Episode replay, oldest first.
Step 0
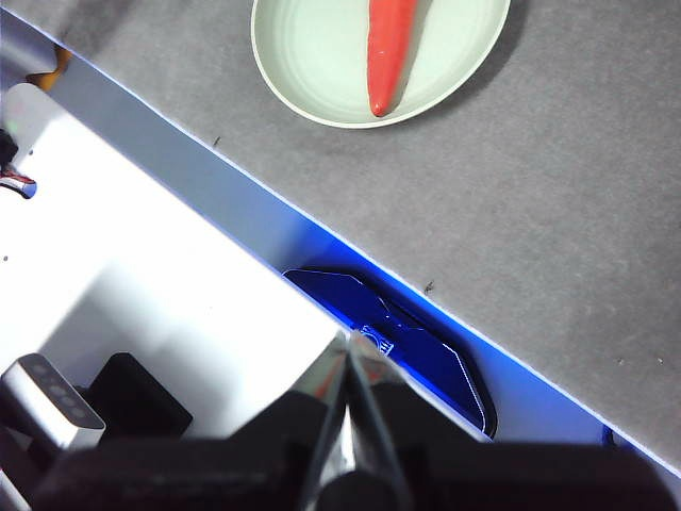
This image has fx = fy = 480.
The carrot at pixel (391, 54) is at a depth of 34.5 centimetres.
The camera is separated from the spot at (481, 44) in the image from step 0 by 33.5 centimetres.
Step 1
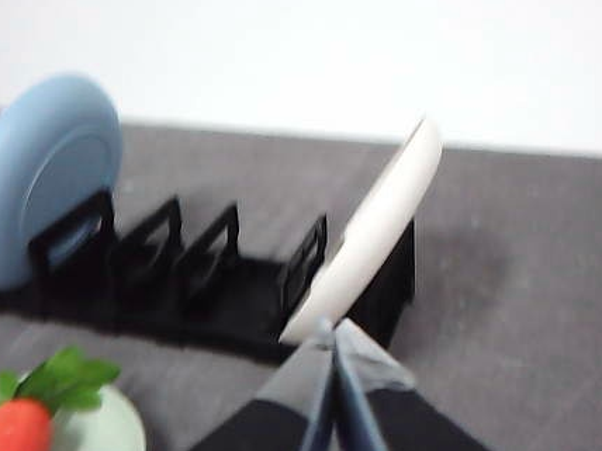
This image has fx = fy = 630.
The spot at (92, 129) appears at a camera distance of 54.8 centimetres.
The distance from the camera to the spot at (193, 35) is 88.6 centimetres.
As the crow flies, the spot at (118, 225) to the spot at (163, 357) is 24.5 centimetres.
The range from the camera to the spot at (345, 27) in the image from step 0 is 38.8 centimetres.
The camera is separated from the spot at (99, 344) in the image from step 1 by 53.0 centimetres.
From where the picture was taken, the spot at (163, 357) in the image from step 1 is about 51.0 centimetres away.
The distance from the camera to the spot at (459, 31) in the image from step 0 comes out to 35.6 centimetres.
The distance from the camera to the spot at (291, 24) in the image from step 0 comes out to 40.3 centimetres.
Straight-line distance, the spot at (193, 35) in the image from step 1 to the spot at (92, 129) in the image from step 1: 38.5 centimetres.
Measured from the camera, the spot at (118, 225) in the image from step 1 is 71.1 centimetres away.
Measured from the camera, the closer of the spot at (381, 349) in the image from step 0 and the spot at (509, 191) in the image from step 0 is the spot at (509, 191) in the image from step 0.
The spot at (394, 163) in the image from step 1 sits 39.6 centimetres from the camera.
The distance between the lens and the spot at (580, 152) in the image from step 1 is 76.9 centimetres.
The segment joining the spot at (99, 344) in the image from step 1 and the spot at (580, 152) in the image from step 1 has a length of 59.4 centimetres.
